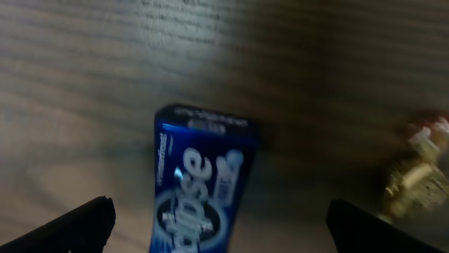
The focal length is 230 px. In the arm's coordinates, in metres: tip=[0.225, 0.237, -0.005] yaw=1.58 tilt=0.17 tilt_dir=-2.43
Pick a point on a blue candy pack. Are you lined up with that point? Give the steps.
Blue candy pack: at (203, 183)
Where the gripper would land: (223, 199)
Offset right in the image ≈ -0.007 m
Offset up in the image ≈ 0.013 m
Image right, in the arm's axes = (cos(yaw), sin(yaw)) = (cos(1.58), sin(1.58)) = (-0.009, 1.000)
Image up, in the arm's axes = (-sin(yaw), cos(yaw)) = (-1.000, -0.009)
Move = offset right × image right + offset up × image up = -0.007 × (-0.009, 1.000) + 0.013 × (-1.000, -0.009) = (-0.013, -0.007) m
Goal = tip + move = (0.225, 0.237) + (-0.013, -0.007) = (0.212, 0.230) m
Distance to move = √((-0.013)² + (-0.007)²) = 0.015 m
Lined up (within 0.02 m)? 0.015 < 0.02, so yes
